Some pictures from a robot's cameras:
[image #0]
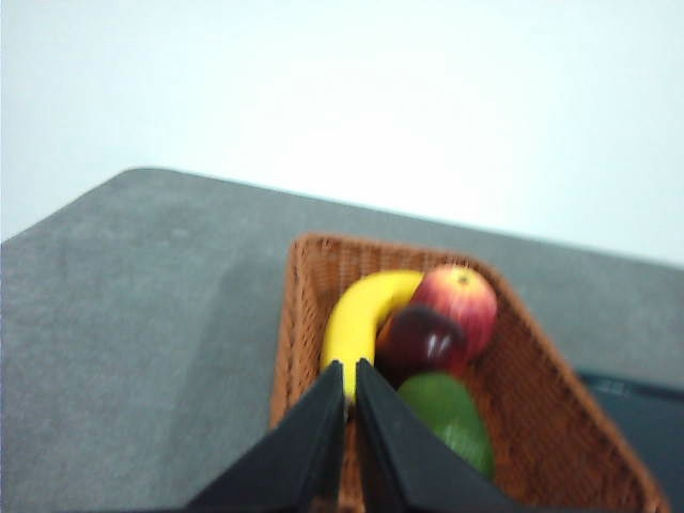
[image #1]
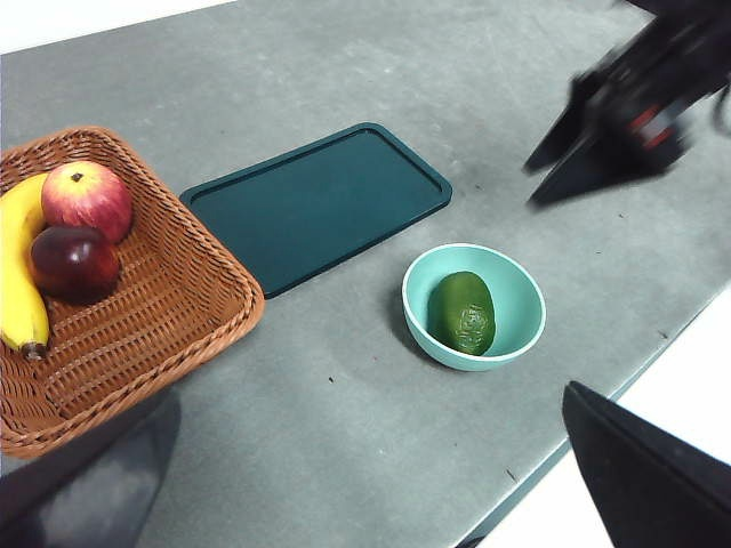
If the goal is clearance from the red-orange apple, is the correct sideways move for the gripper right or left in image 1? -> right
